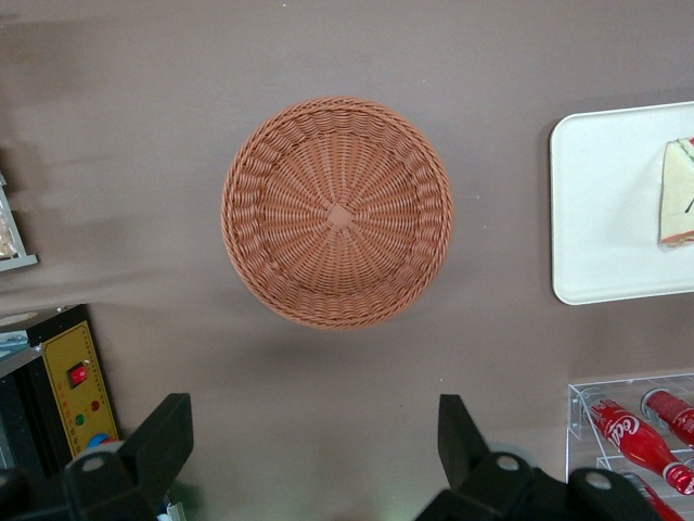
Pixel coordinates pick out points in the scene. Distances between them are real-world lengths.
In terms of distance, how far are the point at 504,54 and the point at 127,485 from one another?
617 millimetres

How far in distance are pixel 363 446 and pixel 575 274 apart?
1.338ft

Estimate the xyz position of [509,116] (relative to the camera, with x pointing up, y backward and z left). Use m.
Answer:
(0.202, -0.566, -0.215)

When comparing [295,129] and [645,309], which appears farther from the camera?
[645,309]

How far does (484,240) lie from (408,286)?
0.436 feet

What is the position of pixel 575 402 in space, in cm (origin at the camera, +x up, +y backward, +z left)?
(-20.8, -63.9, -34.4)

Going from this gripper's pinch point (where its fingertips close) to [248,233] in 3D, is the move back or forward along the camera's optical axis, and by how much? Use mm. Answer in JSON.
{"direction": "forward", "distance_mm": 395}

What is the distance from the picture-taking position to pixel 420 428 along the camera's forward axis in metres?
0.646

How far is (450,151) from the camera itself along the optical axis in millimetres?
573

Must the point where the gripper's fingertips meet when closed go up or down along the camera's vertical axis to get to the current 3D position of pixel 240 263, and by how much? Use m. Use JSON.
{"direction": "up", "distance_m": 0.056}

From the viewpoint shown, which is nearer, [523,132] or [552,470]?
[523,132]

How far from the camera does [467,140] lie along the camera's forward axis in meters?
0.571

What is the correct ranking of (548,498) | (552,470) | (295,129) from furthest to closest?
(552,470) → (295,129) → (548,498)

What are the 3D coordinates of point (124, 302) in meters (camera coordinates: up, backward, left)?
(-0.052, -0.601, 0.324)

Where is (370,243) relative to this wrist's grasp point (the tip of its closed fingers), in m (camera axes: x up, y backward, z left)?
(0.083, -0.415, -0.040)

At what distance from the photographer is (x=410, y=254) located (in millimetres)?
577

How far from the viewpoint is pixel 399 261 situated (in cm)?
58.3

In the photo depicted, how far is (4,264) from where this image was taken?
558mm

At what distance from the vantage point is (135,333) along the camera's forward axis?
0.610 metres

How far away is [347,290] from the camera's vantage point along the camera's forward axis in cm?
59.0

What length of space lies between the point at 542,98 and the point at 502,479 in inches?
23.01

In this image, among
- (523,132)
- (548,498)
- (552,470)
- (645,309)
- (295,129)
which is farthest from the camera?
(552,470)

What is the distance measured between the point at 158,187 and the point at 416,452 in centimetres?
54.6

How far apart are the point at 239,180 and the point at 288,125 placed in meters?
0.093

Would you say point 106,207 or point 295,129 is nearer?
point 295,129

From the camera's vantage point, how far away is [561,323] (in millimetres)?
620

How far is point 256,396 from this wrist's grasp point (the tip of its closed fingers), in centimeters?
50.7
